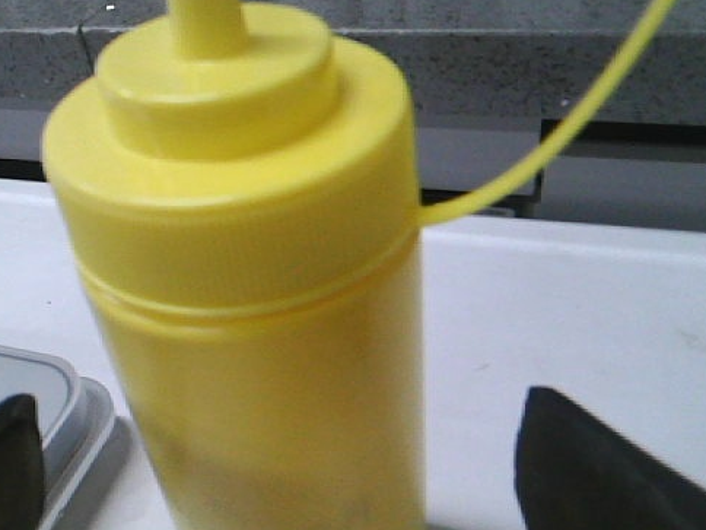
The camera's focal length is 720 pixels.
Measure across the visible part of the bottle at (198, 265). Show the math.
Physical span ≈ 5.8 cm
Opposite edges: (78, 268), (417, 261)
Span in pixels = √((417 − 78)² + (268 − 261)²) = 339 px
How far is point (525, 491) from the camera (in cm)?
11.2
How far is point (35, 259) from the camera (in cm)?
37.8
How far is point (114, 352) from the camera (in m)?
0.125
